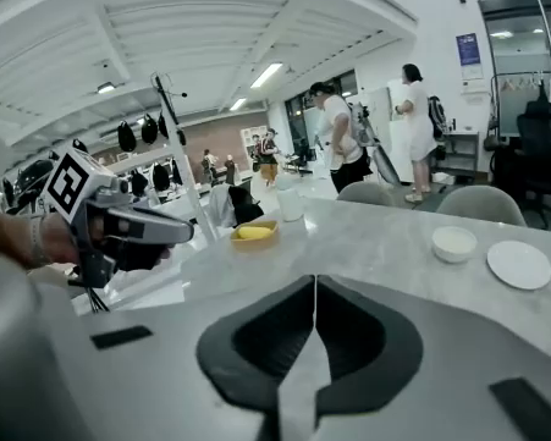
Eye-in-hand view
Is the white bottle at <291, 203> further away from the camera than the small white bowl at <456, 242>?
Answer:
yes
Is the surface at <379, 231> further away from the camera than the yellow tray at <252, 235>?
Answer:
no
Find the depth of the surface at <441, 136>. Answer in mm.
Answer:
1529 mm
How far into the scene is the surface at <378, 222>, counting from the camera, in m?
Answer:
0.536 m
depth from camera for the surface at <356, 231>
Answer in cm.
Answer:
53.8 cm
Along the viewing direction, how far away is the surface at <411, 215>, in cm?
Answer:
50.0 cm
